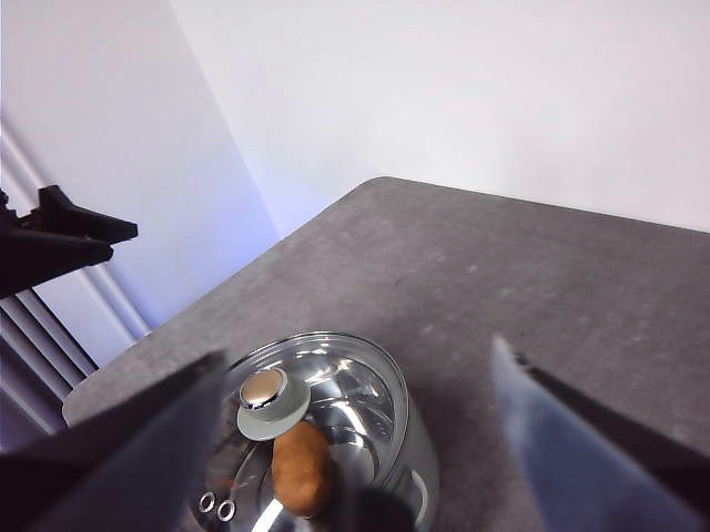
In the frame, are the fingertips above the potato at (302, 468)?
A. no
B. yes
B. yes

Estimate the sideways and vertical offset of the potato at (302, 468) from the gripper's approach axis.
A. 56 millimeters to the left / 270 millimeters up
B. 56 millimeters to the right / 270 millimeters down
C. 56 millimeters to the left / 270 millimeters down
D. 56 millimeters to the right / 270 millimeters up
C. 56 millimeters to the left / 270 millimeters down

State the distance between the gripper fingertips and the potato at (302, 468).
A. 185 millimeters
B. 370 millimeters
B. 370 millimeters

